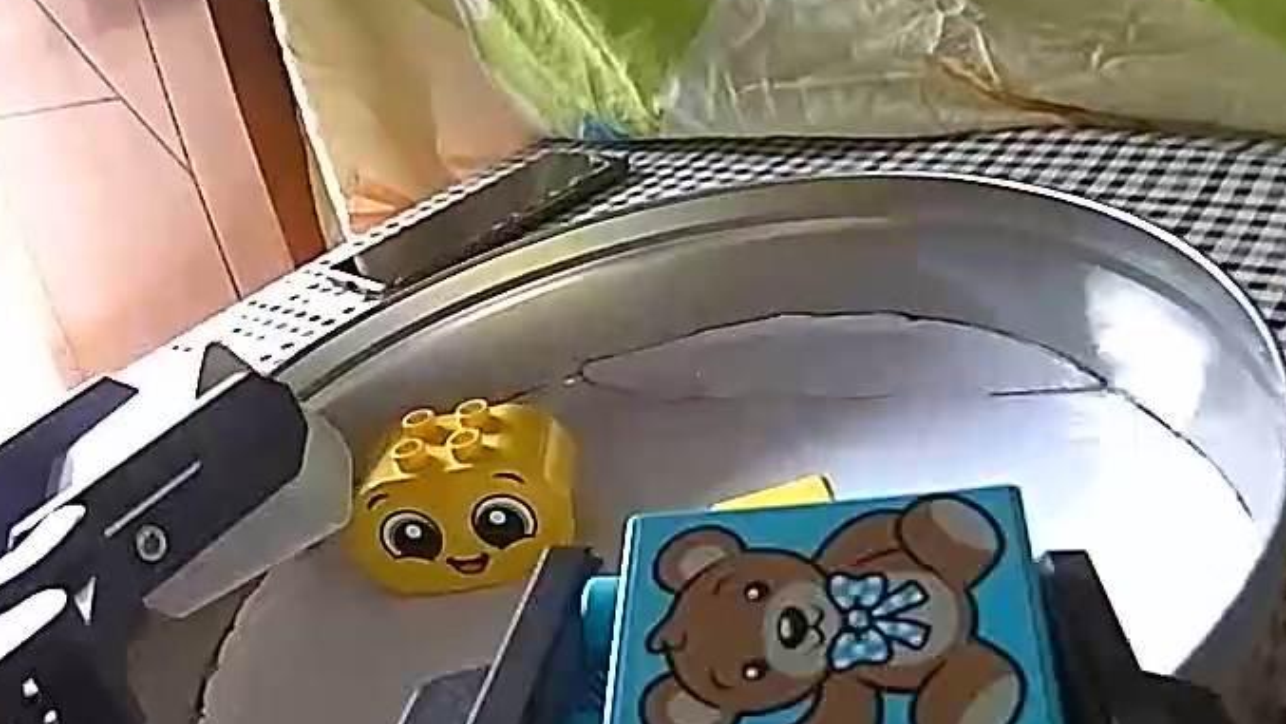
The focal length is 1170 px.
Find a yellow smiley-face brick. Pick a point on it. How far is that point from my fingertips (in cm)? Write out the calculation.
Where the fingertips would meet: pixel (819, 599), depth ~ 12.9 cm
Yellow smiley-face brick: pixel (464, 498), depth ~ 28.9 cm
Ahead = object depth - fingertip depth = 28.9 - 12.9 = 16.0 cm
Right of the fingertips ~ -9.0 cm
Down from the fingertips ~ 2.1 cm
Distance = sqrt(ahead**2 + right**2 + down**2) = sqrt(16.0**2 + (-9.0)**2 + 2.1**2) = 18.5 cm
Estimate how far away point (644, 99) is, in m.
0.612
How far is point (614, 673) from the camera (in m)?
0.095
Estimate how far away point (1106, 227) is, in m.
0.292
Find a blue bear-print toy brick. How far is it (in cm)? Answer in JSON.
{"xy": [832, 696], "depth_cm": 9.2}
